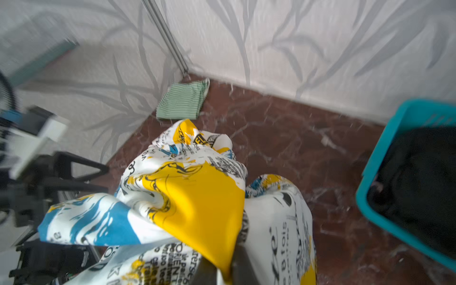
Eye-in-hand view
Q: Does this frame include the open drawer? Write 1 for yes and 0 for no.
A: 0
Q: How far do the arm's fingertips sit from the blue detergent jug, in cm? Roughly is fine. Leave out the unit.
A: No blue detergent jug visible
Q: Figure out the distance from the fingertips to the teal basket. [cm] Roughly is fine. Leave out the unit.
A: 37
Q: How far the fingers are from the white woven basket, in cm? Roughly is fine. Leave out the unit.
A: White woven basket not visible
